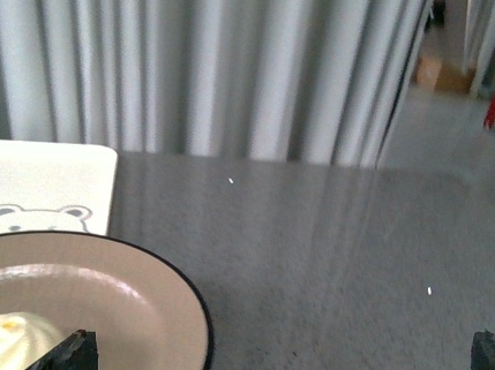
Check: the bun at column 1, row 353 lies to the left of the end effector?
Yes.

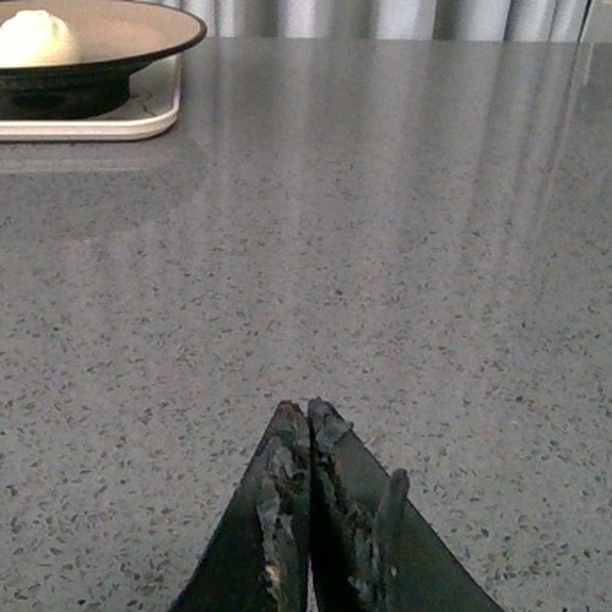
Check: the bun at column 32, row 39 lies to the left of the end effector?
Yes.

